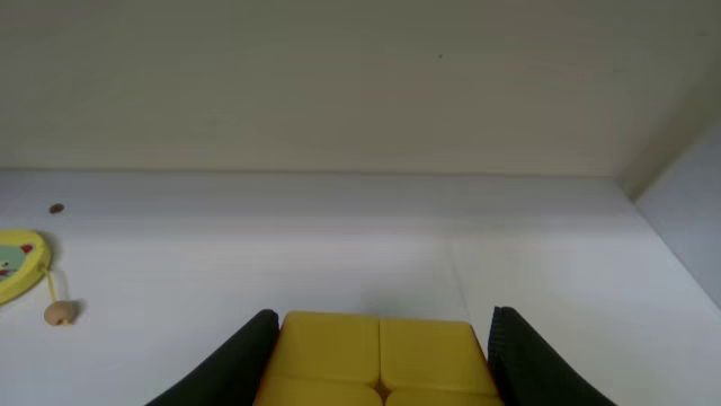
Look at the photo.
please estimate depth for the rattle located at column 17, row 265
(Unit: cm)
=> Looks like 20.2 centimeters.
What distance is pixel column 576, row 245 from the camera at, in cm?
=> Its depth is about 27.2 centimeters.
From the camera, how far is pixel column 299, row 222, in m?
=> I'd estimate 0.258 meters.
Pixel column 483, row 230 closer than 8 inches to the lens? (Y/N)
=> N
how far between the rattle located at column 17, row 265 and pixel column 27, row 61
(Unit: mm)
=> It comes to 115 millimeters.
